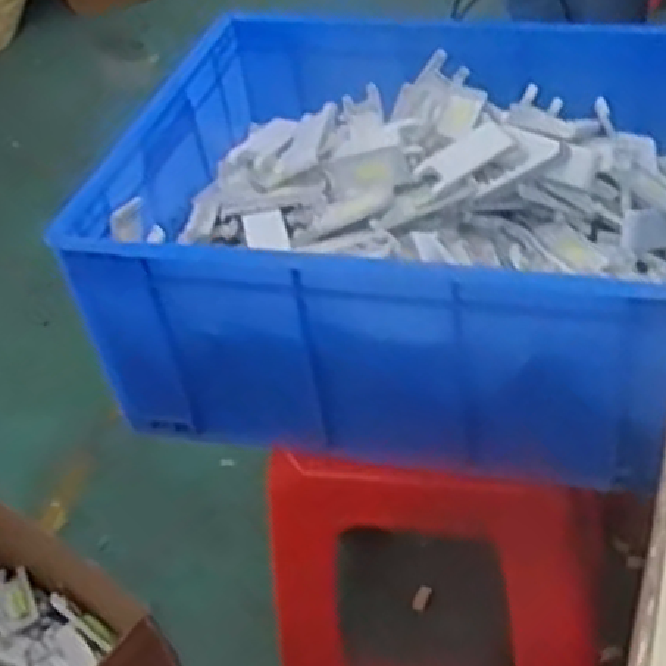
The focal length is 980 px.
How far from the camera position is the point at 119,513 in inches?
60.51

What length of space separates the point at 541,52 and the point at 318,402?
1.448 feet

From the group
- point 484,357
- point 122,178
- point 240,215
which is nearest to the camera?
point 484,357

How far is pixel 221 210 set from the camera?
97.4 cm

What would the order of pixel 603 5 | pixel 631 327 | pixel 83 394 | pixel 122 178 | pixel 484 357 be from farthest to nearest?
1. pixel 83 394
2. pixel 603 5
3. pixel 122 178
4. pixel 484 357
5. pixel 631 327

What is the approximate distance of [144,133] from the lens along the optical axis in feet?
2.99

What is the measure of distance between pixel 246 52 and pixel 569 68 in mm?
364

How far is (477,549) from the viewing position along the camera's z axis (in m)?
1.36

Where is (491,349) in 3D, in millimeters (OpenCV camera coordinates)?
(125, 12, 763)

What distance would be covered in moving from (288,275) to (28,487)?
1.25 metres

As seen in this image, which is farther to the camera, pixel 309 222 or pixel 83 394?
pixel 83 394

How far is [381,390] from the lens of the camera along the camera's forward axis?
0.84 m

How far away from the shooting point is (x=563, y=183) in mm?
942

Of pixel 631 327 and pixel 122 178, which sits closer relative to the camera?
pixel 631 327

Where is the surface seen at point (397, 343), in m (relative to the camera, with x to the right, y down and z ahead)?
(0.053, 0.008, 0.790)

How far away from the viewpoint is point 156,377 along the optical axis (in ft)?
2.92

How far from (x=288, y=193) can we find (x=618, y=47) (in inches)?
14.78

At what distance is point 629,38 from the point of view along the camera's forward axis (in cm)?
97.2

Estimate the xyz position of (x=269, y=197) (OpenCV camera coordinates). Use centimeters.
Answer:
(-6.3, -13.7, 98.1)

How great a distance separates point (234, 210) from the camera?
3.199ft

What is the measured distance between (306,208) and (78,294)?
0.836 feet

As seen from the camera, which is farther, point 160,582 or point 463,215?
point 160,582

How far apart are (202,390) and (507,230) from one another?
0.34m
